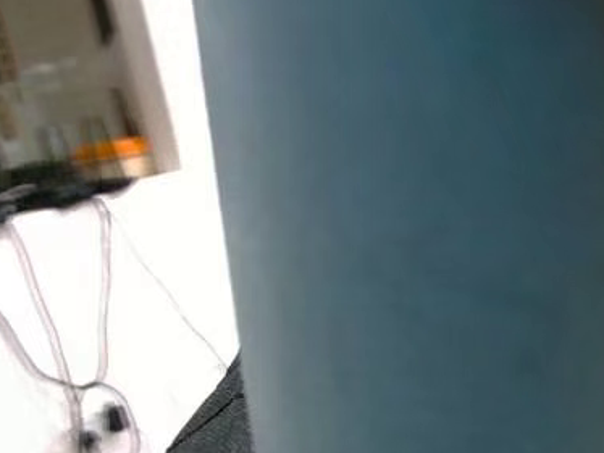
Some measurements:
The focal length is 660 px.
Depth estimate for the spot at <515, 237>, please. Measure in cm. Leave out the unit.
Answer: 5.0
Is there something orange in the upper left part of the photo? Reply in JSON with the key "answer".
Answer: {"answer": "yes"}
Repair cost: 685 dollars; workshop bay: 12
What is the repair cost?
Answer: The repair cost is 685 dollars.
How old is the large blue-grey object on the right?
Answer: Can't tell from the photo.
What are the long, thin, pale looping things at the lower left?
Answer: They look like cables or cords.
